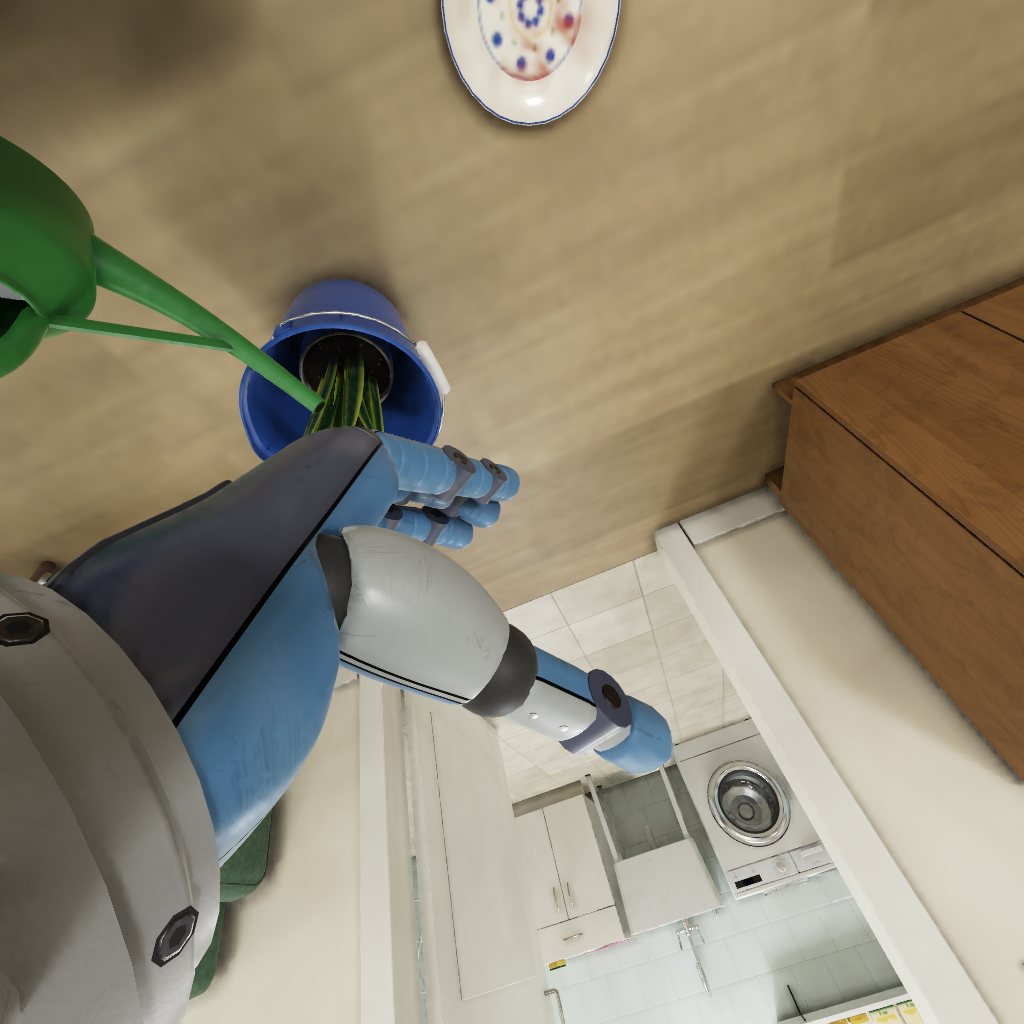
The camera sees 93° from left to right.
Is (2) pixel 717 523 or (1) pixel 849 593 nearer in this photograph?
(1) pixel 849 593

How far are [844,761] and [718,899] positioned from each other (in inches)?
95.68

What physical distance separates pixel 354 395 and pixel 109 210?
1.464ft

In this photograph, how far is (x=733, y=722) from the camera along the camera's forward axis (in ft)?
10.707

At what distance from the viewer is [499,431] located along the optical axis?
1.111 metres

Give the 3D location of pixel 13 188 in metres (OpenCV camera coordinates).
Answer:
(-0.448, -0.290, 0.431)

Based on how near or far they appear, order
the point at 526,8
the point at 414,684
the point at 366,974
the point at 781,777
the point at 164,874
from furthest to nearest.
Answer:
1. the point at 781,777
2. the point at 366,974
3. the point at 526,8
4. the point at 414,684
5. the point at 164,874

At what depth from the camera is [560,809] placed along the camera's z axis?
3.288 meters

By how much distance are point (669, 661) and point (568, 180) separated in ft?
6.747

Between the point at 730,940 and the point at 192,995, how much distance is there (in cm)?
328.9

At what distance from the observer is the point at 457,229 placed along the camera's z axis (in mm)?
800

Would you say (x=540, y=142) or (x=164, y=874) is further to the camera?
(x=540, y=142)

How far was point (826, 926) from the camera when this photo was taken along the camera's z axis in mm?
2935

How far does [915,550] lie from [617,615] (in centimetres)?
104.3

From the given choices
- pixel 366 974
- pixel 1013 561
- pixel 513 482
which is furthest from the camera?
pixel 366 974

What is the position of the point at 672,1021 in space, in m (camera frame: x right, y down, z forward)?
(0.972, 3.086, 2.906)

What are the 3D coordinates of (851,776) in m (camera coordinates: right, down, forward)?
(0.711, 0.554, 1.005)

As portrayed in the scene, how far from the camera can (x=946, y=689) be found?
1016 millimetres

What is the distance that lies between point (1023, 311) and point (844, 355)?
309mm

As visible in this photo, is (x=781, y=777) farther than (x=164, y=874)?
Yes

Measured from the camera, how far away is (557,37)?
2.159 feet

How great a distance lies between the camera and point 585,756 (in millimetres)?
3052

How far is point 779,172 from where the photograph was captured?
33.47 inches
